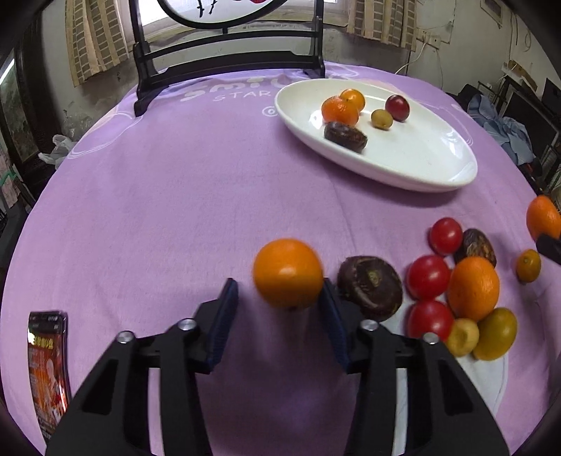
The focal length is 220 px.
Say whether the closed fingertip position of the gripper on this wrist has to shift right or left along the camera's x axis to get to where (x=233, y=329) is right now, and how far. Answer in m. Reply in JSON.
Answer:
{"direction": "left", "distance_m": 0.024}

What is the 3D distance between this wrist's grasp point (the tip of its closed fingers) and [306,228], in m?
0.045

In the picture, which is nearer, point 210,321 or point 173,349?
point 173,349

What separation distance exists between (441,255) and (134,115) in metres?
0.486

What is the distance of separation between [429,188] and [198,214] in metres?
0.182

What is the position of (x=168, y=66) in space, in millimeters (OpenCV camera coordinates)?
(-516, -784, 706)

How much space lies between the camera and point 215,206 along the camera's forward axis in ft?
0.522

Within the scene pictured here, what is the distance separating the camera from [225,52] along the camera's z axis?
27.92 inches

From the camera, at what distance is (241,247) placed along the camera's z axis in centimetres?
13.9

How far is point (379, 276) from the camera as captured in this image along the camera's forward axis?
11.0cm

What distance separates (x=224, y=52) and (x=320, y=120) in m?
0.884

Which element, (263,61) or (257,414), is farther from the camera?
(263,61)

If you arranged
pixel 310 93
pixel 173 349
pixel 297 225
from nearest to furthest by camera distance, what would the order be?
pixel 173 349
pixel 297 225
pixel 310 93

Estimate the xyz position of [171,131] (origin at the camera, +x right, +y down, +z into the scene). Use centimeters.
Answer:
(-13.3, -12.6, 22.8)

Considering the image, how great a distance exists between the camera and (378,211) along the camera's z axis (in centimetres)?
15.7

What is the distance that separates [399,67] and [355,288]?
123.6 cm

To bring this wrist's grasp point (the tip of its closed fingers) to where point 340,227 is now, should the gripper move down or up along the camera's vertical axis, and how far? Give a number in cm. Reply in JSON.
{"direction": "up", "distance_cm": 3.7}

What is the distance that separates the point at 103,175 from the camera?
0.611 feet

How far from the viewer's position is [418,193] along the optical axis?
170mm

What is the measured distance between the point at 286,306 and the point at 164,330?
0.076 m

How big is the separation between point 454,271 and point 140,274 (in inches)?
8.52

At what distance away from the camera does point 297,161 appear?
18.8 centimetres

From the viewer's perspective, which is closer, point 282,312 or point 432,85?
point 282,312

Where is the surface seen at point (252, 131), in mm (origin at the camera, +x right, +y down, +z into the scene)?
(-27, -109, 218)

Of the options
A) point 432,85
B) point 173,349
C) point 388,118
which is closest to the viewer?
point 173,349

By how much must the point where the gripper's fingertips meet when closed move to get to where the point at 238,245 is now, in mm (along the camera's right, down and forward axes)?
(-25, -25, 10)

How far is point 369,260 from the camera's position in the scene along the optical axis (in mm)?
117
